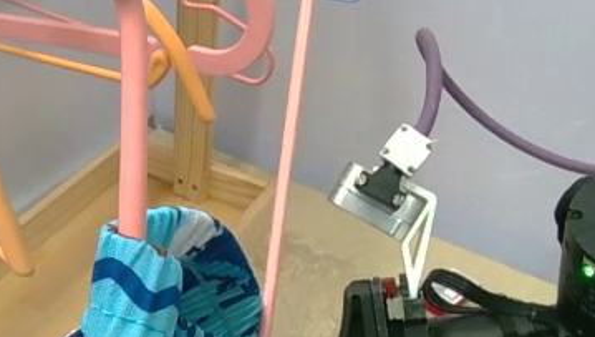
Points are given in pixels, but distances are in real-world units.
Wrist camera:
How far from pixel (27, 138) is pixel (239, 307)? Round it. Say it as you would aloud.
eighty centimetres
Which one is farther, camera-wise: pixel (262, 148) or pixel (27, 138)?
pixel (262, 148)
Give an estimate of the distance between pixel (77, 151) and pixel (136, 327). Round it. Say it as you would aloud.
ninety-four centimetres
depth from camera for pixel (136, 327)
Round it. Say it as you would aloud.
ten centimetres
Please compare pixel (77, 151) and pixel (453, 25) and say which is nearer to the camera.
pixel (453, 25)
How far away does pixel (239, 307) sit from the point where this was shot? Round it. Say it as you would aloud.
seventeen centimetres
